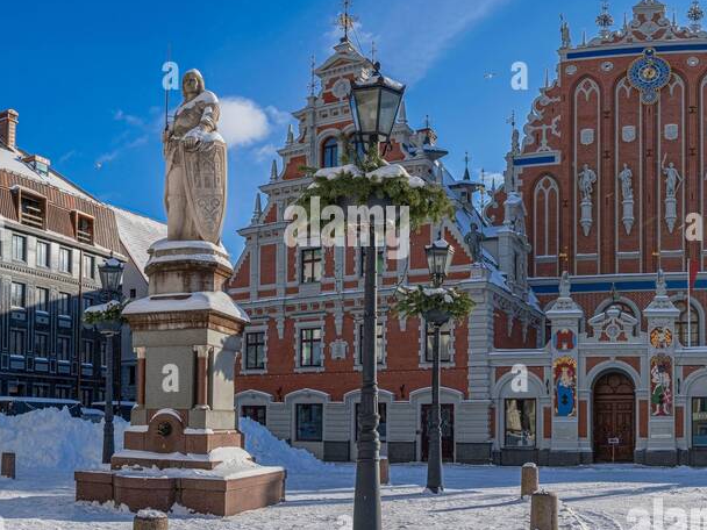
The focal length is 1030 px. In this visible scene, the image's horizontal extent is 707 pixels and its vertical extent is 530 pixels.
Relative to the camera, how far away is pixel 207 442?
15940mm

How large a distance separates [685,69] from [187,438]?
3673 cm

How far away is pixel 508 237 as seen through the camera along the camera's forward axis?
1731 inches

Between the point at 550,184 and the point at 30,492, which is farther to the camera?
the point at 550,184

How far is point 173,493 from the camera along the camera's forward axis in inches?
619

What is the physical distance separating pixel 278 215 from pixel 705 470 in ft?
64.1

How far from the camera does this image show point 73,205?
206 ft

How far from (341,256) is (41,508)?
25.9 m

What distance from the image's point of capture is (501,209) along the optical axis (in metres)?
48.1

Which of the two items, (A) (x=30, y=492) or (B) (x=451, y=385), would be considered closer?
(A) (x=30, y=492)

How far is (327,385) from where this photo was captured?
42.0 m

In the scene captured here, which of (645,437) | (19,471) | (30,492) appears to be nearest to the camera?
(30,492)

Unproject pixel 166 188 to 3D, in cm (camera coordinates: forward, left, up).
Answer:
(1747, 318, 130)

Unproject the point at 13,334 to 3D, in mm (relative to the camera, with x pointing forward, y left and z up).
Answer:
(56755, 18867, -3842)

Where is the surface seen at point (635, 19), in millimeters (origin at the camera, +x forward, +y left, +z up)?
(47601, -13008, 11334)

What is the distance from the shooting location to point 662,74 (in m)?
46.2

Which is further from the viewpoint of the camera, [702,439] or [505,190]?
[505,190]

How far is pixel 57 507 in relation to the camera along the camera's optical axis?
16870 millimetres

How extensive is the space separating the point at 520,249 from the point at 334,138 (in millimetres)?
10035

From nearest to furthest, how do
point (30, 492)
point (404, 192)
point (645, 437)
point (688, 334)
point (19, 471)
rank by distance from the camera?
1. point (404, 192)
2. point (30, 492)
3. point (19, 471)
4. point (645, 437)
5. point (688, 334)

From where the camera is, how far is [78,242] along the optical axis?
61892 millimetres

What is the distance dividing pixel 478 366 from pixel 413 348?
2748mm

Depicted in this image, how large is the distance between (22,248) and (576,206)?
3094 centimetres
